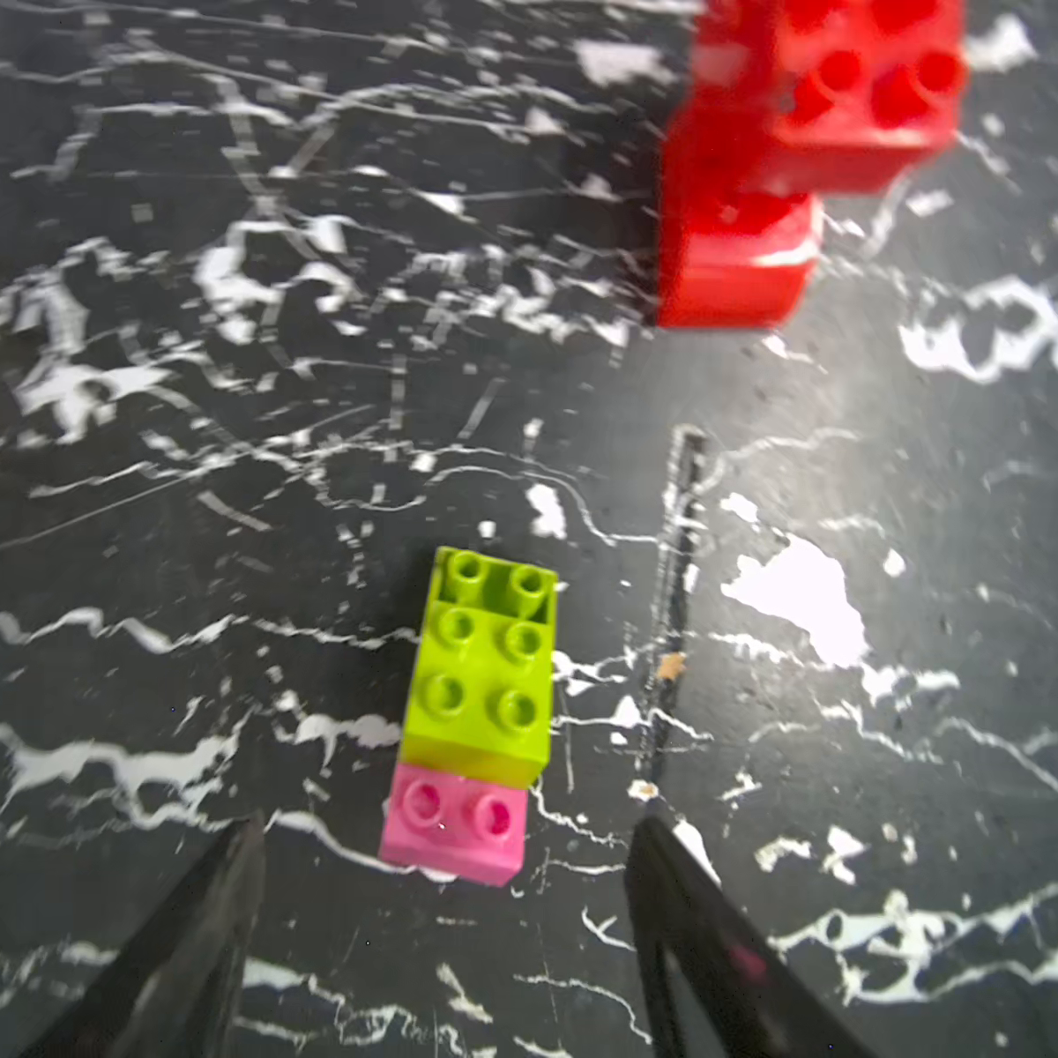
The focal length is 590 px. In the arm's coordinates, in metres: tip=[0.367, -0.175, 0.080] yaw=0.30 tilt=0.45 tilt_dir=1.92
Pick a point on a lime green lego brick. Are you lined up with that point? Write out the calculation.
Lime green lego brick: at (477, 718)
Going straight down, the gripper lands at: (452, 764)
Offset right in the picture ≈ 0.006 m
Offset up in the picture ≈ 0.010 m
Picture right, in the arm's axes = (cos(yaw), sin(yaw)) = (cos(0.30), sin(0.30)) = (0.955, 0.296)
Picture up, in the arm's axes = (-sin(yaw), cos(yaw)) = (-0.296, 0.955)
Move = offset right × picture right + offset up × picture up = 0.006 × (0.955, 0.296) + 0.010 × (-0.296, 0.955) = (0.003, 0.011) m
Goal = tip + move = (0.367, -0.175) + (0.003, 0.011) = (0.370, -0.164) m
Length of the move = √(0.003² + 0.011²) = 0.011 m
Lined up (within 0.02 m)? 0.011 < 0.02, so yes
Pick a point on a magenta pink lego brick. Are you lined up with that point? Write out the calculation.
Magenta pink lego brick: at (453, 821)
Going straight down, the gripper lands at: (452, 764)
Offset right in the picture ≈ 0.000 m
Offset up in the picture ≈ -0.014 m
Picture right, in the arm's axes = (cos(yaw), sin(yaw)) = (cos(0.30), sin(0.30)) = (0.955, 0.296)
Picture up, in the arm's axes = (-sin(yaw), cos(yaw)) = (-0.296, 0.955)
Move = offset right × picture right + offset up × picture up = 0.000 × (0.955, 0.296) + (-0.014) × (-0.296, 0.955) = (0.004, -0.013) m
Goal = tip + move = (0.367, -0.175) + (0.004, -0.013) = (0.371, -0.188) m
Length of the move = √(0.004² + (-0.013)²) = 0.014 m
Lined up (within 0.02 m)? 0.014 < 0.02, so yes
